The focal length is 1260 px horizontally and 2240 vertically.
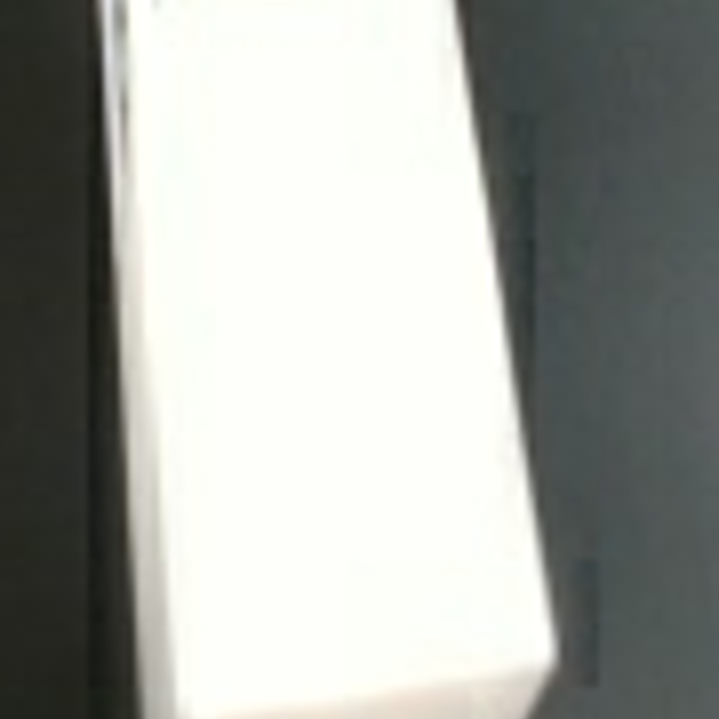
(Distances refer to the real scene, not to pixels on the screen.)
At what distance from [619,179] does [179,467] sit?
72 millimetres

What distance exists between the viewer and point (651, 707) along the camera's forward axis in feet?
0.450

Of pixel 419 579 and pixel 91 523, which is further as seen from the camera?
pixel 91 523

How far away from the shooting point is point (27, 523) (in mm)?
130

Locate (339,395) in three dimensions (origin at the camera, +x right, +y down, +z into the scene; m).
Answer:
(-0.002, 0.002, 0.107)

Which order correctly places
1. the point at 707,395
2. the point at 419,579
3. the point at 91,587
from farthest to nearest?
the point at 707,395, the point at 91,587, the point at 419,579

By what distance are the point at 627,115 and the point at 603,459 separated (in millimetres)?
28

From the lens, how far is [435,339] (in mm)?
110

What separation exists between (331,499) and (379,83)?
2.4 cm

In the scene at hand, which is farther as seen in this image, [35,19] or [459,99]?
[35,19]

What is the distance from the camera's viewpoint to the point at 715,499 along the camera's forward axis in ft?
0.478

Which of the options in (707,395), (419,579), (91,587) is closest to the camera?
(419,579)

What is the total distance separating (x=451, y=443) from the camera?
0.107 meters

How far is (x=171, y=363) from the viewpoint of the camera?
10.5 cm

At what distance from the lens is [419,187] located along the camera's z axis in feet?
0.373

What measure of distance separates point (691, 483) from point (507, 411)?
44 millimetres

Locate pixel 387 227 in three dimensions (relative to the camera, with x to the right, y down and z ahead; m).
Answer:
(0.002, -0.007, 0.112)

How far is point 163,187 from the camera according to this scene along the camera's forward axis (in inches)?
4.32

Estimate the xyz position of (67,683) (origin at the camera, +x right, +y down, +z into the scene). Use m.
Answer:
(-0.029, 0.018, 0.126)

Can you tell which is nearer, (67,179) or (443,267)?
(443,267)

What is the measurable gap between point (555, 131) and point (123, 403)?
0.186ft

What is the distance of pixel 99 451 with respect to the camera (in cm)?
13.3
